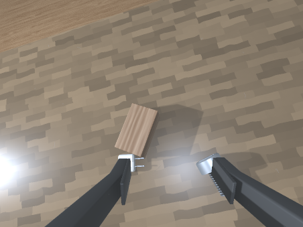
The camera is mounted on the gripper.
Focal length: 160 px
- if the hand moves 19 centimeters straight ahead, does it still fall short of the block
a) Yes
b) No
- b
- How much more forward travel do the fingers need to be level with the charger?
a) 13.0 centimeters
b) 28.0 centimeters
- a
- What lateral offset separates the charger from the gripper's fingertips?
a) 4.6 centimeters to the left
b) 4.6 centimeters to the right
- a
- What's the horizontal offset of the block from the tool tip in this view?
a) 3.6 centimeters to the left
b) 3.6 centimeters to the right
- a
